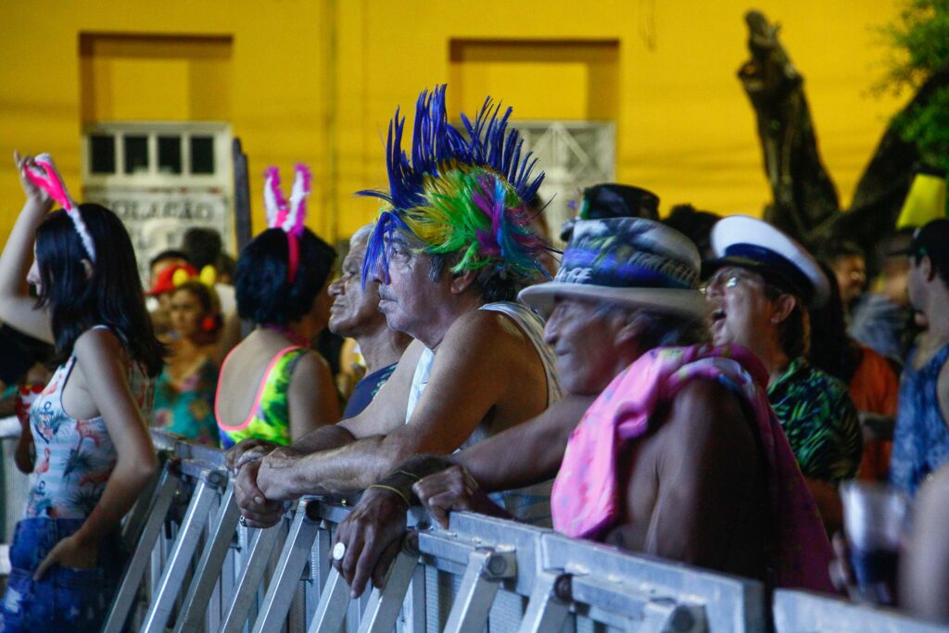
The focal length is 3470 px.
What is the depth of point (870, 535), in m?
4.525
